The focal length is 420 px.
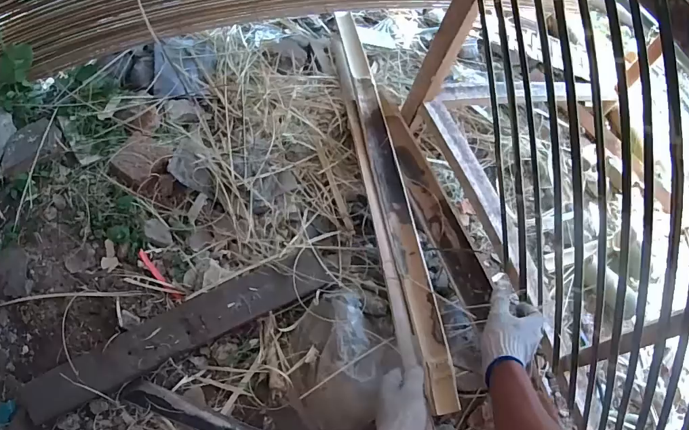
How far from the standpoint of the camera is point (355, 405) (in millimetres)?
552

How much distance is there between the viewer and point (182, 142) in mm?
701

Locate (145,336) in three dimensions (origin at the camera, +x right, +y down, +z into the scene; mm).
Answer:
(-290, 162, 531)

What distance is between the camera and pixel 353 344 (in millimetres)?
585

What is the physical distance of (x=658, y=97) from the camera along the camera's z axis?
4.389ft

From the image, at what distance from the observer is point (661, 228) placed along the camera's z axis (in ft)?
3.288

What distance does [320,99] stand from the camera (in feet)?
2.801

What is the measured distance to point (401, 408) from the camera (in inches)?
18.14

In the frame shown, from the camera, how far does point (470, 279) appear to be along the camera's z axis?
70.9cm

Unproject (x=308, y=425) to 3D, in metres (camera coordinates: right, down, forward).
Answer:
(-0.059, 0.303, 0.552)

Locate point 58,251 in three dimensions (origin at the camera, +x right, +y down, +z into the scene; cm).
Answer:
(-48.2, 4.0, 57.8)

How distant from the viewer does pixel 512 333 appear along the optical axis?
49.8cm
